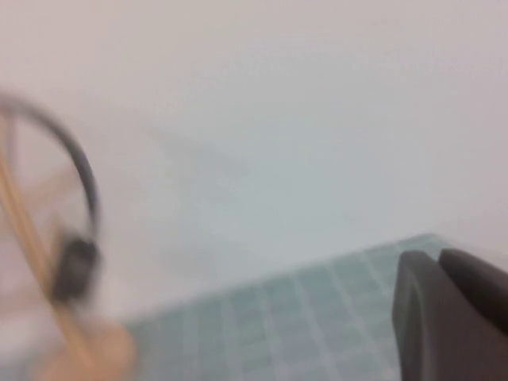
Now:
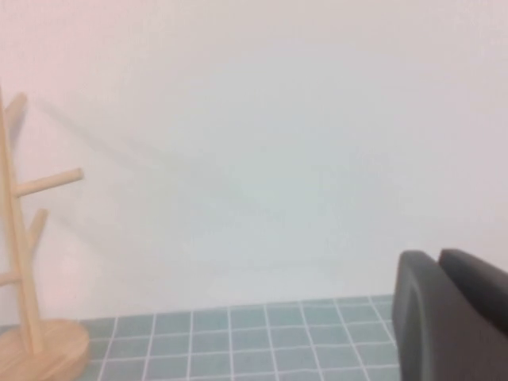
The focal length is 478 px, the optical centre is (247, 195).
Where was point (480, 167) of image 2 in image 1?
[494, 79]
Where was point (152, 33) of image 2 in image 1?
[133, 81]
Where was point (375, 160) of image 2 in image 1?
[385, 114]
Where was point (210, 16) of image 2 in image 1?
[178, 44]
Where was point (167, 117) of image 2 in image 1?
[176, 150]
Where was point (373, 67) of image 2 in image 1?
[347, 27]
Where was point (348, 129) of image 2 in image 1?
[347, 95]
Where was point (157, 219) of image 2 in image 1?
[203, 245]
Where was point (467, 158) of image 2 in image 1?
[476, 76]
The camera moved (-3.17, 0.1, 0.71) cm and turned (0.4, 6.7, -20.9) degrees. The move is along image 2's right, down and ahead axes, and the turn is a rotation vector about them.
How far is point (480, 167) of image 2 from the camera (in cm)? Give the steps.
In image 1: (494, 79)
Lens distortion: small
With the camera's turn undone = (494, 79) rotated by (-0.4, -6.7, 20.9) degrees = (450, 169)
Parallax in x = 450 - 480 = -30 px
Pixels from centre = 450 - 247 = 203 px
Depth = (focal length · move right - pixels from centre · move ahead) / parallax = (478 · (-3.17) - 203 · 0.71) / (-30) = (-1515.26 - 144.13) / (-30) = -1659.39 / (-30) = 55.3 cm
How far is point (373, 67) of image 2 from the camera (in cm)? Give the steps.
In image 1: (347, 27)
Lens distortion: small
With the camera's turn undone = (347, 27) rotated by (-0.4, -6.7, 20.9) degrees = (342, 70)
Parallax in x = 342 - 373 = -31 px
Pixels from centre = 342 - 247 = 95 px
Depth = (focal length · move right - pixels from centre · move ahead) / parallax = (478 · (-3.17) - 95 · 0.71) / (-31) = (-1515.26 - 67.45) / (-31) = -1582.71 / (-31) = 51.1 cm
